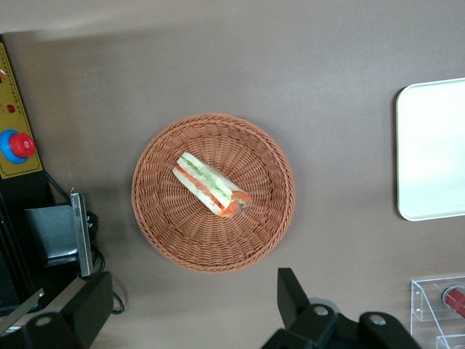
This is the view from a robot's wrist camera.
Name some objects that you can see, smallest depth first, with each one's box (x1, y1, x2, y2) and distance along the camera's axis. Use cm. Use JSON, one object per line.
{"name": "wrapped sandwich", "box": [173, 153, 251, 217], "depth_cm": 43.7}
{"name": "yellow control box", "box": [0, 43, 42, 179], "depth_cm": 48.7}
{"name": "white tray", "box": [397, 79, 465, 221], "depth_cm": 53.1}
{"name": "brown wicker basket", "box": [132, 114, 295, 273], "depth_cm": 56.4}
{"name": "clear acrylic box", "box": [411, 276, 465, 349], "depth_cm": 61.3}

